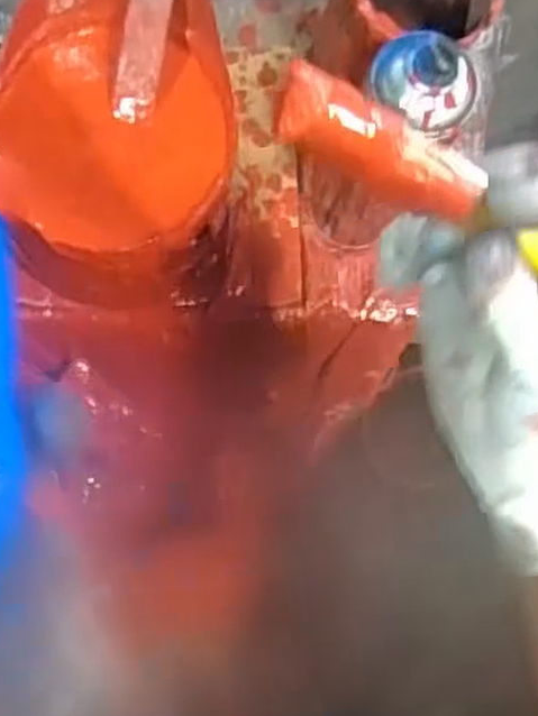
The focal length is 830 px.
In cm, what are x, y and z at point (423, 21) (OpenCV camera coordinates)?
(10.7, -23.7, 67.7)

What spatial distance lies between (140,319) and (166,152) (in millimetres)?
115

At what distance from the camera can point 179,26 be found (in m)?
0.566

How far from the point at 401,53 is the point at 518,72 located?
55.8cm

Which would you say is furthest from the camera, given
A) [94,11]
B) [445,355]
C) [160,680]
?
[160,680]

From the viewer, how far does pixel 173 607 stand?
700 millimetres

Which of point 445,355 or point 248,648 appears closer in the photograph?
point 445,355

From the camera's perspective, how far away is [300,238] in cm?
64.0

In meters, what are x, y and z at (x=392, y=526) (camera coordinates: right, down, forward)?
(0.100, 0.142, 0.688)

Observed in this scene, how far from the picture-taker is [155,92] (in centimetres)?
54.9

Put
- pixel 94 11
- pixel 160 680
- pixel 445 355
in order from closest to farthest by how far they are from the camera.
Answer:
1. pixel 445 355
2. pixel 94 11
3. pixel 160 680

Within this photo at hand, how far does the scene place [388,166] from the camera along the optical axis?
0.264 metres

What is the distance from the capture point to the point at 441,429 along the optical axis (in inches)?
14.38

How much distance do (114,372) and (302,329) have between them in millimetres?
163

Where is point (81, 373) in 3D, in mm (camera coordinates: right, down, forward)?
(-147, 13, 638)

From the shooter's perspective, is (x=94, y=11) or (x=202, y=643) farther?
(x=202, y=643)

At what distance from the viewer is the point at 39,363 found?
64.7cm

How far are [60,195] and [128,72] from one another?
8.5 centimetres

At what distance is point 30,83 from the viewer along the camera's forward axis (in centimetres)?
53.9

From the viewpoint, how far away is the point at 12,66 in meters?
0.532

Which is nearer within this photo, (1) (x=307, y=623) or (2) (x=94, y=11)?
(2) (x=94, y=11)

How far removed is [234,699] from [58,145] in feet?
1.468

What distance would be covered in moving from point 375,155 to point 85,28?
0.356 metres
